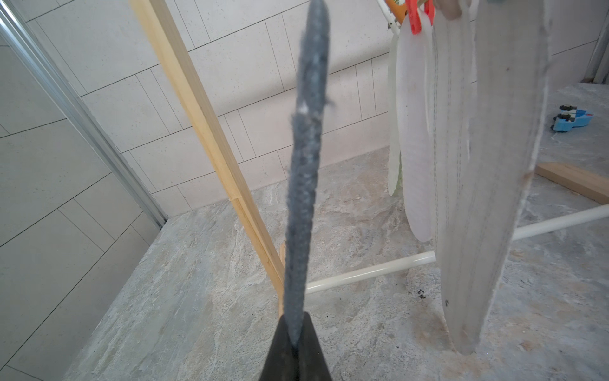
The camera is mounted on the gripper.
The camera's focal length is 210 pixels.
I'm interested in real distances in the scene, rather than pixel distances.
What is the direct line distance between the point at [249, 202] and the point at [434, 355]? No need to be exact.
22 cm
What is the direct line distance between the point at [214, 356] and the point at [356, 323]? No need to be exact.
18 cm
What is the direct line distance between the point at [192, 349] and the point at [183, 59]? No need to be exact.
31 cm
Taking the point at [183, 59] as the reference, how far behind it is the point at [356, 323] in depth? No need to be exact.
9 cm
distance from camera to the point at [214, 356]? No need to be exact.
26 cm
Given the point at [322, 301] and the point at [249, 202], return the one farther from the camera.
The point at [322, 301]
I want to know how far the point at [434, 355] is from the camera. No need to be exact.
20 cm
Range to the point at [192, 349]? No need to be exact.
28 cm
